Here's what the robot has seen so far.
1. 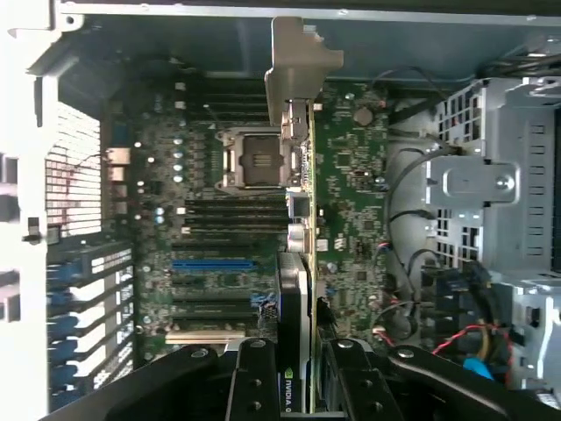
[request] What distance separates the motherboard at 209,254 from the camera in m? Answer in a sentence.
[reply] The distance between the lens and the motherboard at 209,254 is 0.388 metres.
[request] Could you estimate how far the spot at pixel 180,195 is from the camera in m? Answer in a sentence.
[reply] The distance from the camera to the spot at pixel 180,195 is 0.386 metres.
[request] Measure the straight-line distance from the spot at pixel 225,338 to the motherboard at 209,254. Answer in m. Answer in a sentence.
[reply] The 3D distance between the spot at pixel 225,338 and the motherboard at 209,254 comes to 0.095 metres.
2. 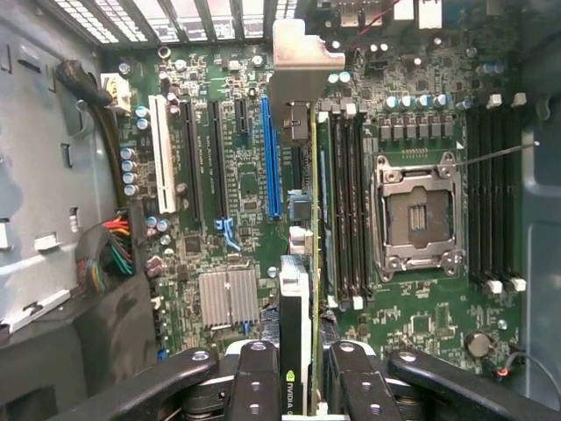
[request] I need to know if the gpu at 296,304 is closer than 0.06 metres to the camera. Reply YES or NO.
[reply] NO
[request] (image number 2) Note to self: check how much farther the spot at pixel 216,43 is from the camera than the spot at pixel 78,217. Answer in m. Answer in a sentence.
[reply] The difference in camera distance, the spot at pixel 216,43 minus the spot at pixel 78,217, is 0.045 metres.
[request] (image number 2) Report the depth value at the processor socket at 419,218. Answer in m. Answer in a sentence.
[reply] In camera coordinates, the processor socket at 419,218 has a depth of 0.281 metres.
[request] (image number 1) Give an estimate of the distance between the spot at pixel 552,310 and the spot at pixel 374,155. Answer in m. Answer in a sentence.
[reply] The estimated distance from the spot at pixel 374,155 to the spot at pixel 552,310 is 0.222 metres.
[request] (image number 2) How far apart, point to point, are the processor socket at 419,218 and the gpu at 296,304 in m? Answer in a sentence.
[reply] The processor socket at 419,218 and the gpu at 296,304 are 0.193 metres apart.
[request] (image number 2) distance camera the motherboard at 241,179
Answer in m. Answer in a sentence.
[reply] The motherboard at 241,179 lies at roughly 0.271 metres from the camera.
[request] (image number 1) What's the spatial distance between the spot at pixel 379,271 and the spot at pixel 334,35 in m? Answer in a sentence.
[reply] From the spot at pixel 379,271 to the spot at pixel 334,35 it is 0.252 metres.
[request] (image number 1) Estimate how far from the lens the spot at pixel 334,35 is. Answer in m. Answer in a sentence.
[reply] Relative to the camera, the spot at pixel 334,35 sits at a depth of 0.281 metres.
